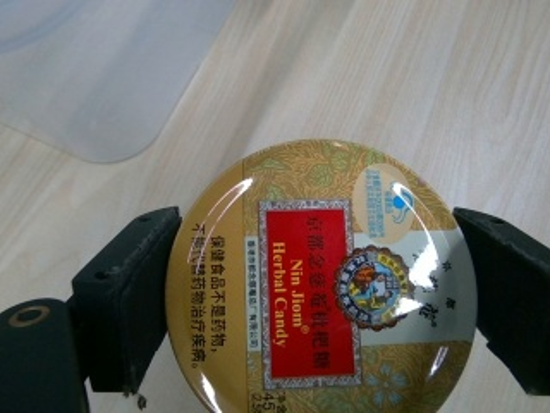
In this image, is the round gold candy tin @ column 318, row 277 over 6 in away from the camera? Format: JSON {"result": false}
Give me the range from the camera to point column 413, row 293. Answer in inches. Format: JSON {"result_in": 2.9}
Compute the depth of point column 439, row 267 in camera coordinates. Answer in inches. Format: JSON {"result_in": 3.0}
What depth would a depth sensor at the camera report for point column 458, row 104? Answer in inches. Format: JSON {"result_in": 7.8}
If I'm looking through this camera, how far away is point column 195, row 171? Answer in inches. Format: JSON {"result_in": 7.3}
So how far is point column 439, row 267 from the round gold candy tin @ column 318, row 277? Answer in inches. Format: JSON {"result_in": 1.0}
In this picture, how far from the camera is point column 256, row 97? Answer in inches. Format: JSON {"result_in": 7.8}
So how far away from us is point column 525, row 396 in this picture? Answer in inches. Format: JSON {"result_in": 6.4}
